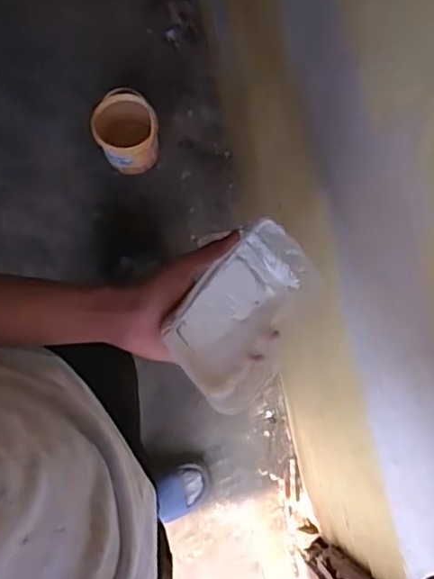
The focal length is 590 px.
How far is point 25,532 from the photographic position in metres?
0.349

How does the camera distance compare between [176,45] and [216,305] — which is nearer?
[216,305]

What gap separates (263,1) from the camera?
42.42 inches

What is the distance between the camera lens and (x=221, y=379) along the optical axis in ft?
1.879

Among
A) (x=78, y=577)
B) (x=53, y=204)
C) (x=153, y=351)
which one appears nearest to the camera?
(x=78, y=577)

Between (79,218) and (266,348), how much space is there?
3.538 feet

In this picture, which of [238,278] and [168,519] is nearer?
[238,278]

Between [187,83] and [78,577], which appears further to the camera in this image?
[187,83]

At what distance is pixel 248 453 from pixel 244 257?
35.52 inches

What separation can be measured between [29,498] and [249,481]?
1088 millimetres

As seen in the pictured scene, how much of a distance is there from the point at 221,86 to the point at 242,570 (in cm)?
112.3

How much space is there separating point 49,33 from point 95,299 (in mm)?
1338

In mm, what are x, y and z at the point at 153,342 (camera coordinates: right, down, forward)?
(-57, 49, 551)

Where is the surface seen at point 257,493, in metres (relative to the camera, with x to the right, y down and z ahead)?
(0.097, 0.474, 1.376)

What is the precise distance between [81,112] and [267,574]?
1193mm

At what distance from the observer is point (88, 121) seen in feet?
4.931

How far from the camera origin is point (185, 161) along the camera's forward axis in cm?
158.2

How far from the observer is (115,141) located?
145.9 cm

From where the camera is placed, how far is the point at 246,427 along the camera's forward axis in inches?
55.62

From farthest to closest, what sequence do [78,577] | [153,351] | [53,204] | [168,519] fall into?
1. [53,204]
2. [168,519]
3. [153,351]
4. [78,577]

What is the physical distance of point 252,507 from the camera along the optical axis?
137.1cm

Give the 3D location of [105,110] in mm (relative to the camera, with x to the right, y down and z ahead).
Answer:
(-267, -435, 1455)

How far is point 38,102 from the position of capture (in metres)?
1.525
